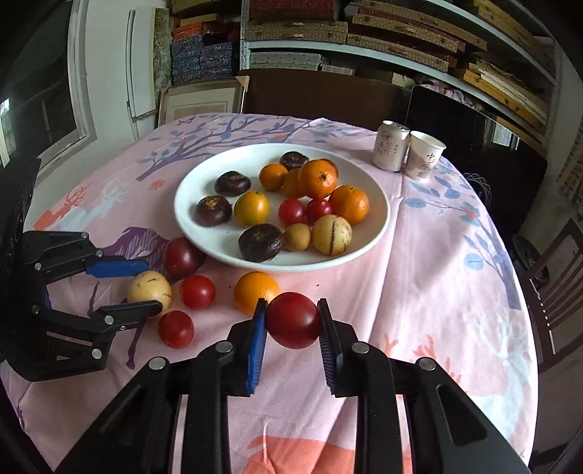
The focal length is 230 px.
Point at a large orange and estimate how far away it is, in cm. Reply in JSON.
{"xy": [349, 201], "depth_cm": 23.4}
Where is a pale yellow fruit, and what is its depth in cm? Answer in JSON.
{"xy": [331, 231], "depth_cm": 20.4}
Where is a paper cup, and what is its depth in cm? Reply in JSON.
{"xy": [426, 150], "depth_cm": 32.1}
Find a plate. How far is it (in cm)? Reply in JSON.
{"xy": [219, 242], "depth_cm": 22.0}
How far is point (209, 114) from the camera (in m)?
0.60
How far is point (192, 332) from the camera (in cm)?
15.5
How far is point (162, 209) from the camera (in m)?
0.27
